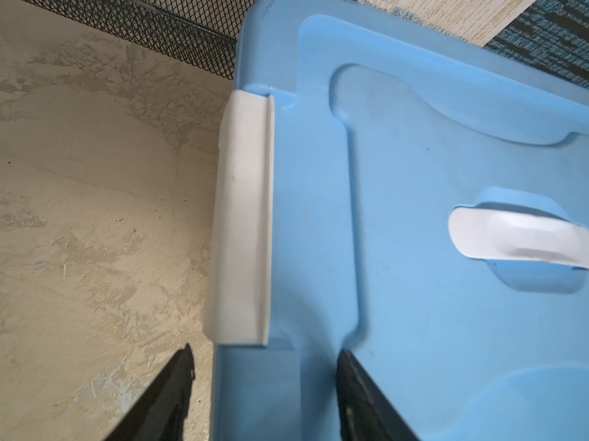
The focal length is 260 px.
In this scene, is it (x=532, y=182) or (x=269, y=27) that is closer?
(x=269, y=27)

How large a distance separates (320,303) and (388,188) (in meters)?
0.062

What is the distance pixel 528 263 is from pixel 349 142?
0.117 m

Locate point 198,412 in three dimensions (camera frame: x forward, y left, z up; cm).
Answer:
(22.7, 8.5, -15.9)

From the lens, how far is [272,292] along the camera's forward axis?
9.3 centimetres

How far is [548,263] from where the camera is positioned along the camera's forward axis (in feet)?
0.538

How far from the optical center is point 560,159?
0.182 metres

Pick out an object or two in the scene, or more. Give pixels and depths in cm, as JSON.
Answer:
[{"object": "blue lid", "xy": [432, 151], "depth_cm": 14.5}]

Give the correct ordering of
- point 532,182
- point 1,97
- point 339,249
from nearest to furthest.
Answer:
point 339,249 < point 532,182 < point 1,97

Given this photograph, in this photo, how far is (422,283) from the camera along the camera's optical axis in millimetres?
121

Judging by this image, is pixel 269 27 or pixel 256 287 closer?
pixel 256 287

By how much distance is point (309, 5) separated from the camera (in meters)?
0.134

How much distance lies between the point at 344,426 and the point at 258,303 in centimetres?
4.6

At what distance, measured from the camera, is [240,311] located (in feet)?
0.271

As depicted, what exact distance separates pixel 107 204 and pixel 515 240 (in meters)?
0.305

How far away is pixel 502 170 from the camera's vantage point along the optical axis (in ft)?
0.527

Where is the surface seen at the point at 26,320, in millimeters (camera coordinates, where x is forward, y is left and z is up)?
(192, 219, -77)

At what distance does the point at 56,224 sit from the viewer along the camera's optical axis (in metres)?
0.214
